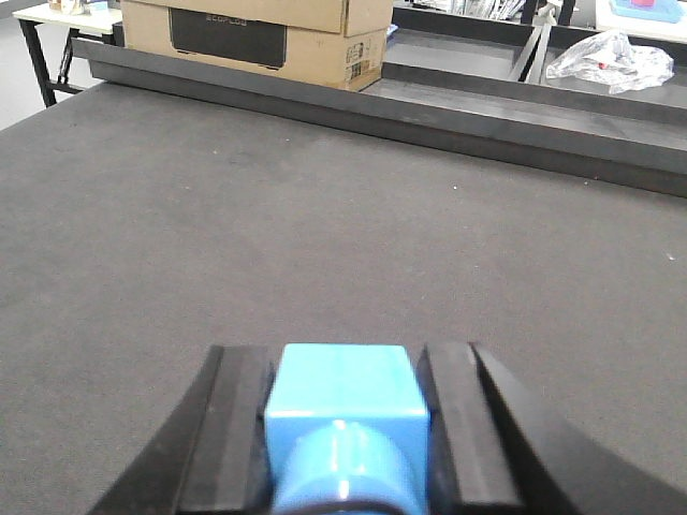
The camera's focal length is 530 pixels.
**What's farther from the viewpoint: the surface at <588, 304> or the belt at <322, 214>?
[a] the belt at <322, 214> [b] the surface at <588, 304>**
a

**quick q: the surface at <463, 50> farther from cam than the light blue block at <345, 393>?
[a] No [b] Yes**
b

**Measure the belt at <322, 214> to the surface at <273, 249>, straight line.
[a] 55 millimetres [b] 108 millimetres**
b

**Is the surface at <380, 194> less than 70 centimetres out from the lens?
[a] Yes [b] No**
b

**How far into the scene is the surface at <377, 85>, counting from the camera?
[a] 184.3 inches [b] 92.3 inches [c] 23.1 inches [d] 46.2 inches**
d

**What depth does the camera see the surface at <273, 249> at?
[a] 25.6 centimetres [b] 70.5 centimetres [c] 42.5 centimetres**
b

